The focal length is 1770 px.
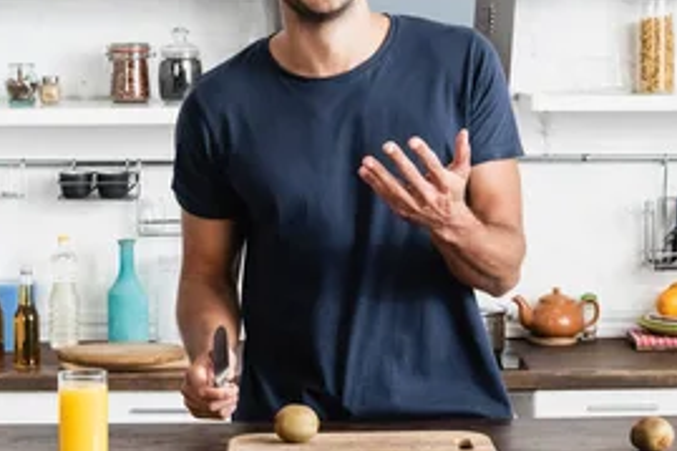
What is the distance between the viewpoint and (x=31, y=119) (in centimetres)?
470

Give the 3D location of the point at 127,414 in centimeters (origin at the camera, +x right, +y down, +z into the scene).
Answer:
(-52, 46, 438)

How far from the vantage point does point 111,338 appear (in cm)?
485

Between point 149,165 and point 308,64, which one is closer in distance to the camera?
point 308,64

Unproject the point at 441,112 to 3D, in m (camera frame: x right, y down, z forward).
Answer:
(0.17, -0.19, 2.89)

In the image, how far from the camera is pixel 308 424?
259cm

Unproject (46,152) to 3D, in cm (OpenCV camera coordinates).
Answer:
(-83, -21, 502)

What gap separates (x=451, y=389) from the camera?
2.85 meters

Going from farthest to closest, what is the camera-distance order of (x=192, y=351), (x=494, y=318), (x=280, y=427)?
(x=494, y=318) > (x=192, y=351) > (x=280, y=427)

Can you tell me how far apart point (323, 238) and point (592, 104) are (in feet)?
6.68

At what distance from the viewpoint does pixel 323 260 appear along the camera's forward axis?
285 cm

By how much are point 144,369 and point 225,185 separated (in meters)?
1.60

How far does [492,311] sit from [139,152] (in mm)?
1099

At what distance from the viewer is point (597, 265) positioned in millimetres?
5055

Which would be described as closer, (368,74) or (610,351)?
(368,74)

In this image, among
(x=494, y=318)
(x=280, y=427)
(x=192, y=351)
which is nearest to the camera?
(x=280, y=427)

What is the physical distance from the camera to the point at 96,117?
15.4 ft

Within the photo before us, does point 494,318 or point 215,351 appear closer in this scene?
point 215,351

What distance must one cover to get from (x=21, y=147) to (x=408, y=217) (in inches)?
103

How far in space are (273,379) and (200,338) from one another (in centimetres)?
17

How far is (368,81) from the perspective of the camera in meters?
2.88

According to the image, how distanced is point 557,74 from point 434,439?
2562 mm

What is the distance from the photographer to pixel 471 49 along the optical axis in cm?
293
